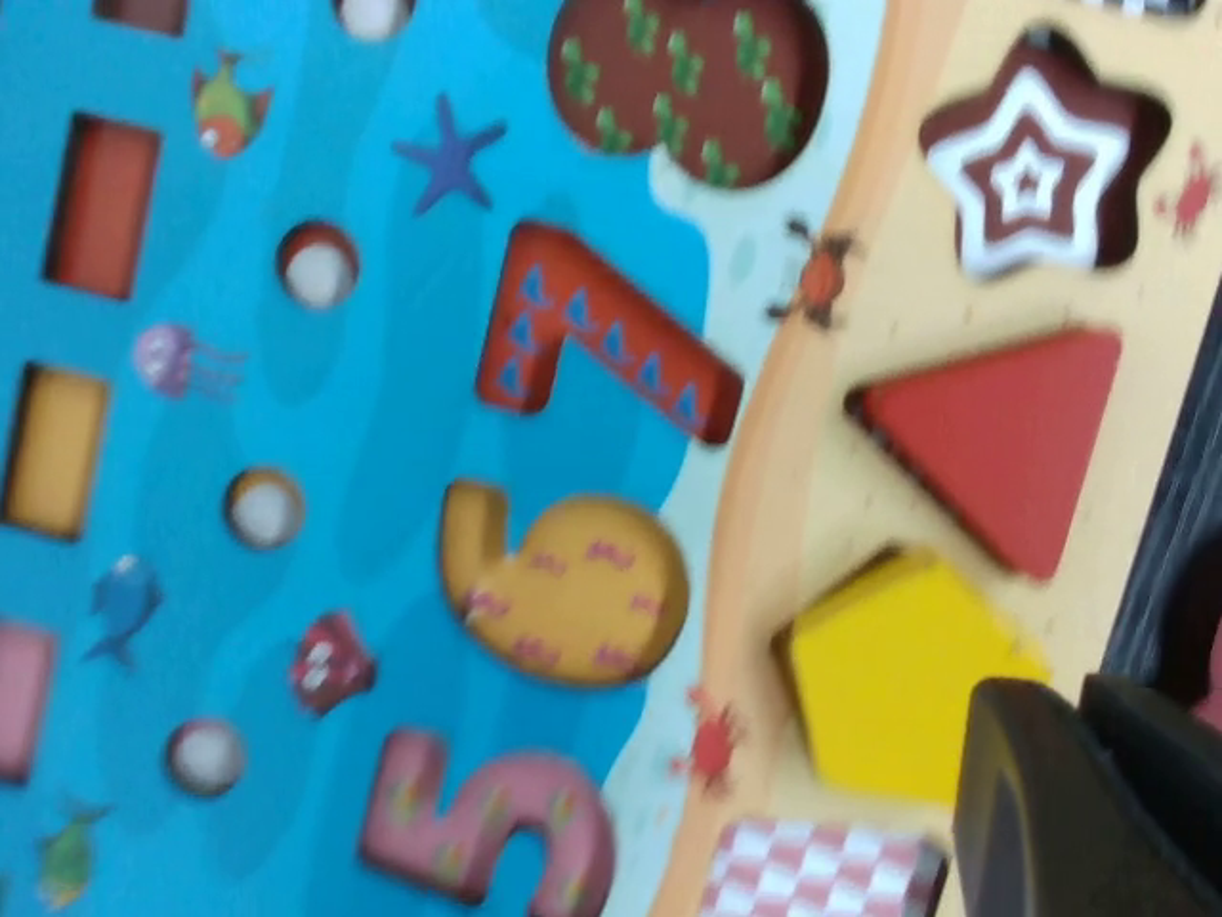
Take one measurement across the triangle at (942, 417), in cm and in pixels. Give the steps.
Physical size ≈ 3.3 cm
Edges: (862, 393), (1087, 460)
Size in pixels = sqrt((1087 - 862)^2 + (460 - 393)^2) = 235 px
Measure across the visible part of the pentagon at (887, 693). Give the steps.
Physical size ≈ 3.6 cm
Edges: (823, 779), (971, 584)
Size in pixels = sqrt((971 - 823)^2 + (779 - 584)^2) = 245 px
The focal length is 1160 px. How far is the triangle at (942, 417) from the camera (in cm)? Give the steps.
Distance = focal length * physical size / size in pixels = 1160 * 3.3 / 235 = 16.3 cm
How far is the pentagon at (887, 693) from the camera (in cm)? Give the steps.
Distance = focal length * physical size / size in pixels = 1160 * 3.6 / 245 = 17.0 cm
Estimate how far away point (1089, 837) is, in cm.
8.2
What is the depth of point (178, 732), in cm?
18.0
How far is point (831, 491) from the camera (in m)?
0.173
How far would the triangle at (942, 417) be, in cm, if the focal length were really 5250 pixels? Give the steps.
Distance = focal length * physical size / size in pixels = 5250 * 3.3 / 235 = 73.7 cm
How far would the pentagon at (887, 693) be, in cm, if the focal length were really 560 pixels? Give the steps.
Distance = focal length * physical size / size in pixels = 560 * 3.6 / 245 = 8.2 cm
